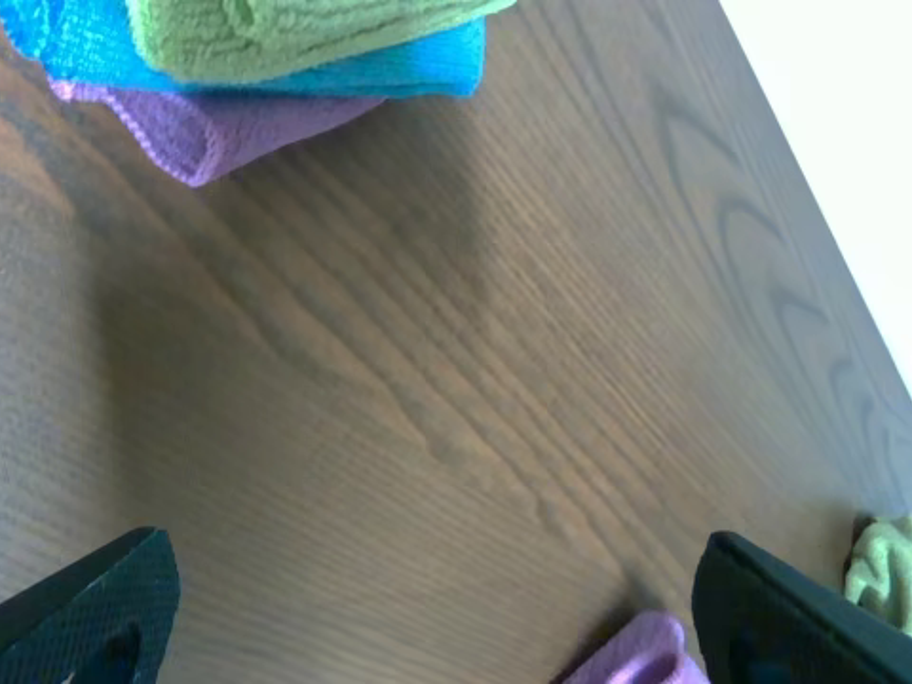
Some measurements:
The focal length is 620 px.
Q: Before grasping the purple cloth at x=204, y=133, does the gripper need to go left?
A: Yes.
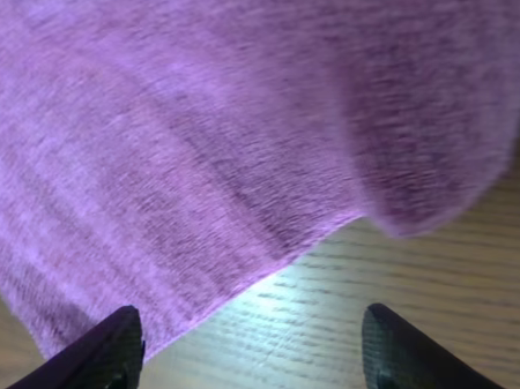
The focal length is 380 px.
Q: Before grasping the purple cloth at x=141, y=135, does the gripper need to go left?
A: Yes.
